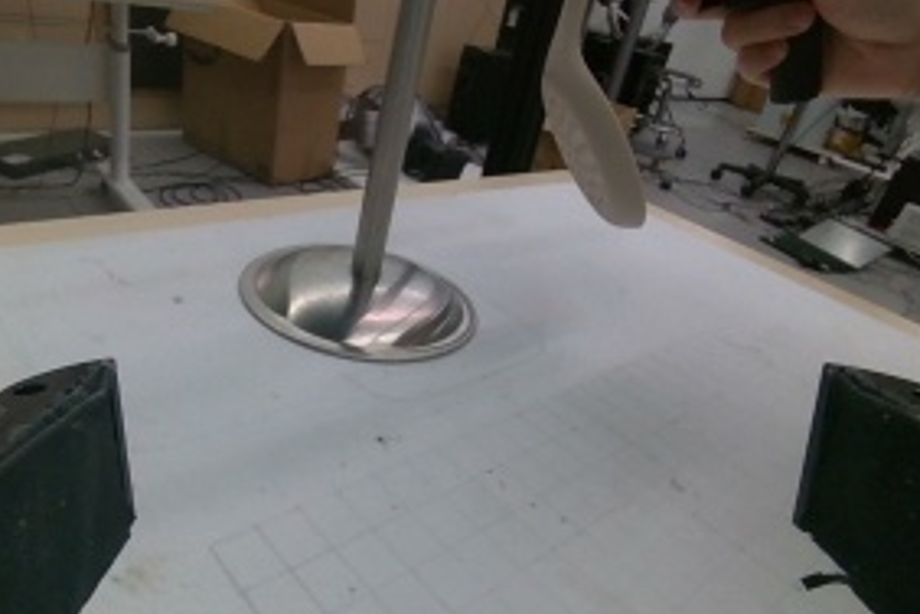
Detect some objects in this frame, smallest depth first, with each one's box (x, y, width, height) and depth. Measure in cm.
- metal bowl: [238, 245, 238, 118], 42.4 cm
- metal rod: [108, 3, 22, 180], 184.2 cm
- office chair: [711, 101, 98, 105], 362.0 cm

